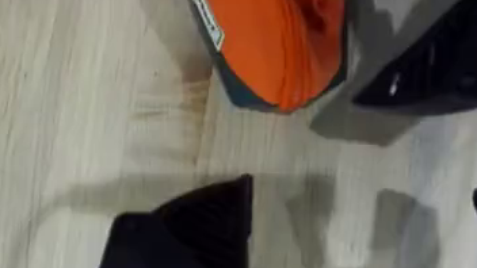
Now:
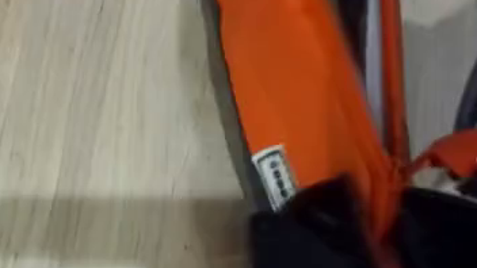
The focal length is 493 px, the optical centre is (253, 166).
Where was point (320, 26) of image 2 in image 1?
out of view
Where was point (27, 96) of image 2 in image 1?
out of view
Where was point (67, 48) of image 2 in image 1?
out of view
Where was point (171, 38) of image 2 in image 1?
out of view
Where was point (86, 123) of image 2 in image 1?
out of view
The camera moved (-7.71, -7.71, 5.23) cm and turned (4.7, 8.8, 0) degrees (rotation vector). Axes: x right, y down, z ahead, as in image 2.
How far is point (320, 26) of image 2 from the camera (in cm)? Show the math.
Same point in image 1: out of view, so can't triangulate
Depth ≈ 19.6 cm
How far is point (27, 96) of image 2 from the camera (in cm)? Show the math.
Same point in image 1: out of view, so can't triangulate
Depth ≈ 25.5 cm
